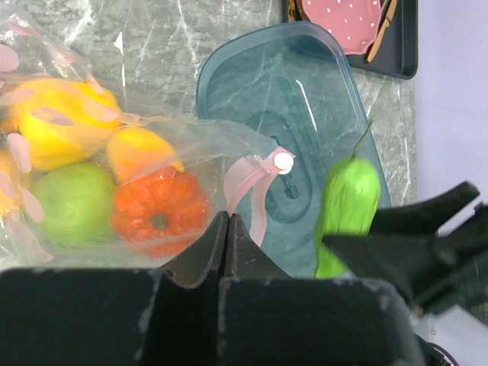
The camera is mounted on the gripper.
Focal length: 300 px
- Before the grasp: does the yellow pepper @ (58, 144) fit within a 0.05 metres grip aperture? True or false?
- false
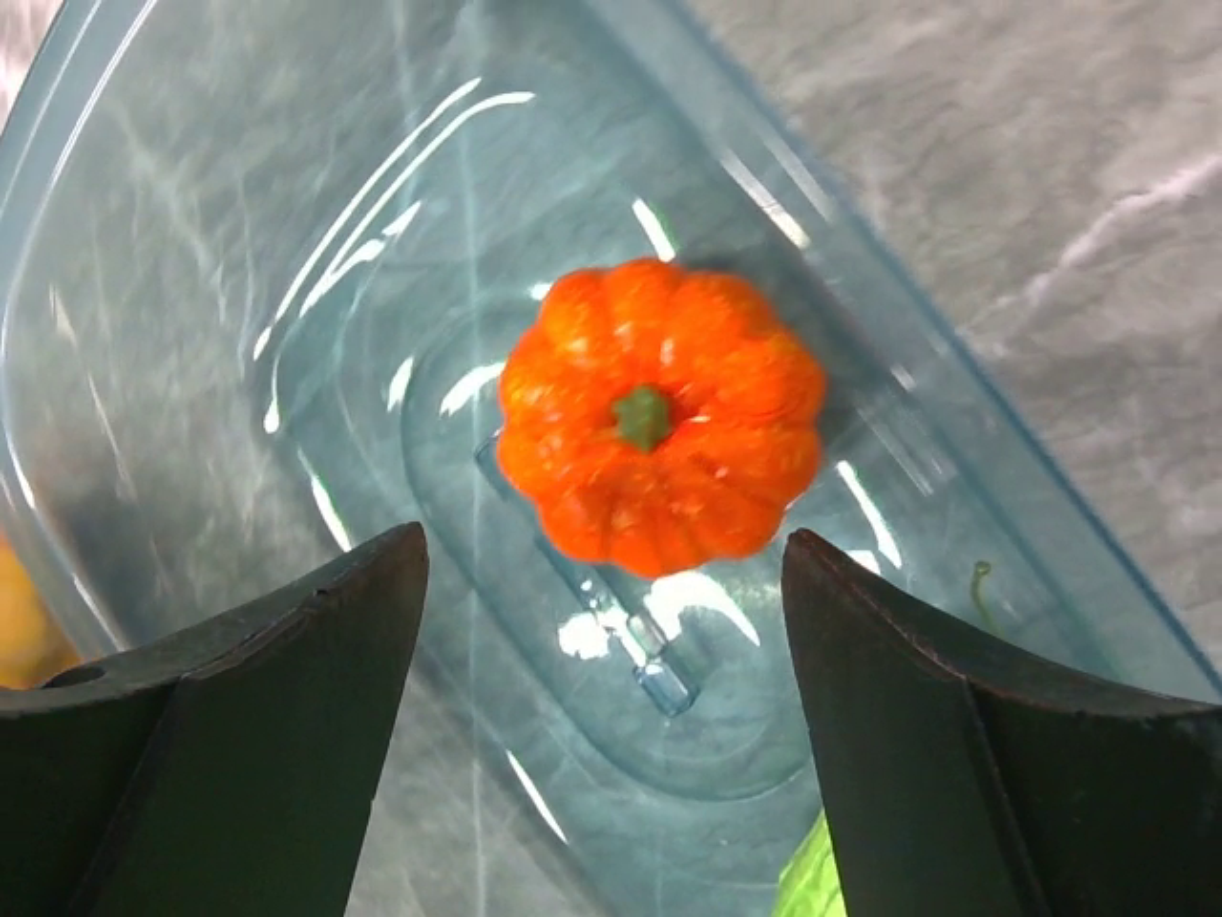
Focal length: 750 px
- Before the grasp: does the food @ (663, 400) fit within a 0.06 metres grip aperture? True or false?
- false
